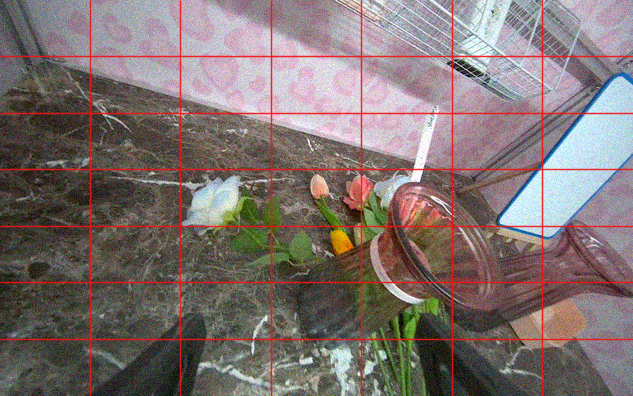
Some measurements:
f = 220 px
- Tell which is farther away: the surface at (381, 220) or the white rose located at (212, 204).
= surface at (381, 220)
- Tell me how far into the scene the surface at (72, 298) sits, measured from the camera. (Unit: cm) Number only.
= 22.2
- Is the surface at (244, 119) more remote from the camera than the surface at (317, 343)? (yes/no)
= yes
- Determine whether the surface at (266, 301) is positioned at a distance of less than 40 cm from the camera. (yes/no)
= yes
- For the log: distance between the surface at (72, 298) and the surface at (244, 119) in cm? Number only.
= 37.2
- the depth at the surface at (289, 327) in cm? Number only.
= 29.4
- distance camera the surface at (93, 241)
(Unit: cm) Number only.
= 25.5
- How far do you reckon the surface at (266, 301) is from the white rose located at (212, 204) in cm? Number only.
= 14.0
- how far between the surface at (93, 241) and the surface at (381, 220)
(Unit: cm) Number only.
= 41.2
